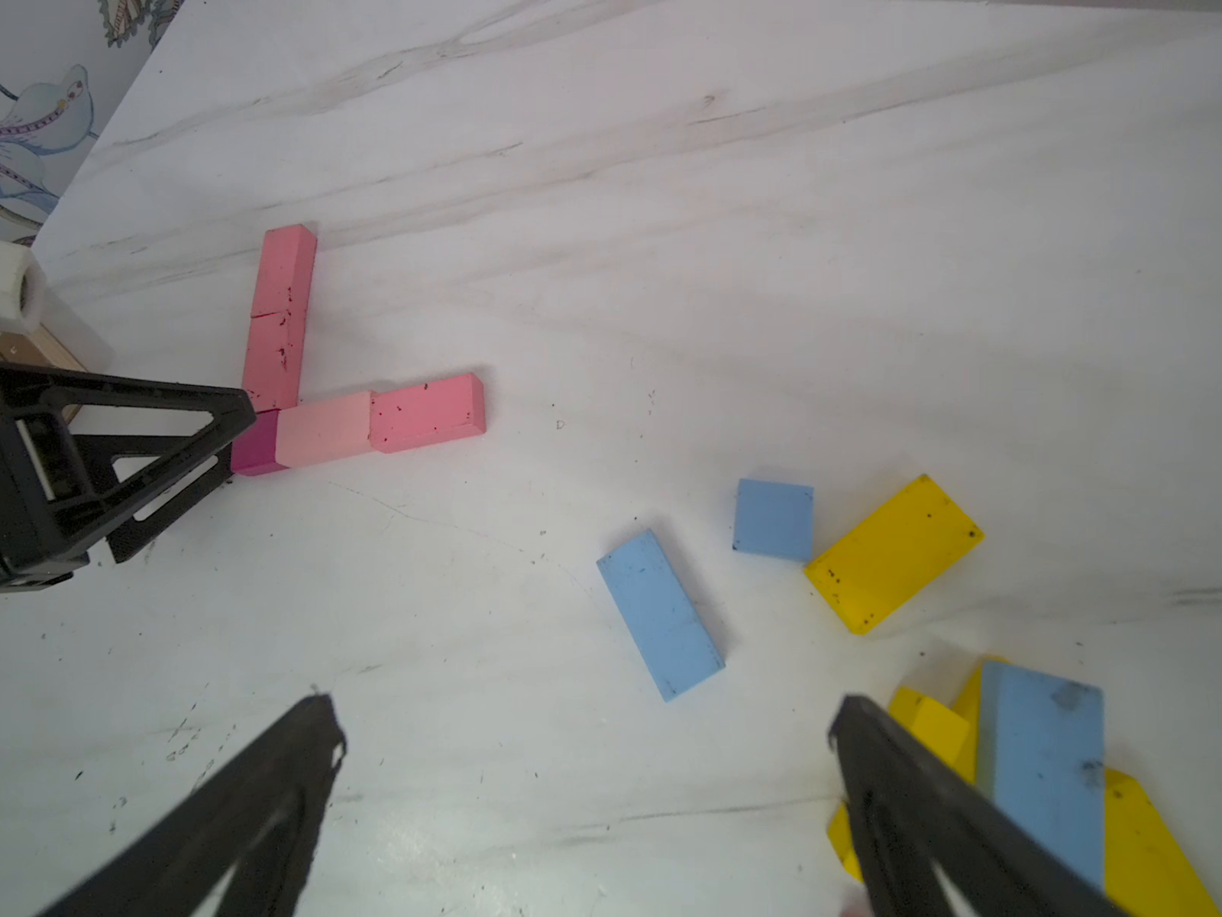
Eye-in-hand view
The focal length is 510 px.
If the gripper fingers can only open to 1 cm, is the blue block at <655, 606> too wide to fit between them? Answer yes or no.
yes
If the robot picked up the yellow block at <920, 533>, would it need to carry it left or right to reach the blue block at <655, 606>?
left
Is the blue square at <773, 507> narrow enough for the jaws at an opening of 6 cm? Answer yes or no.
yes
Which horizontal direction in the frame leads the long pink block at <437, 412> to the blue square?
right
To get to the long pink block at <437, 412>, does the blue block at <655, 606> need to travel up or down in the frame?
up
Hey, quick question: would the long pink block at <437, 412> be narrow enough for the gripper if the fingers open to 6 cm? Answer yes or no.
yes
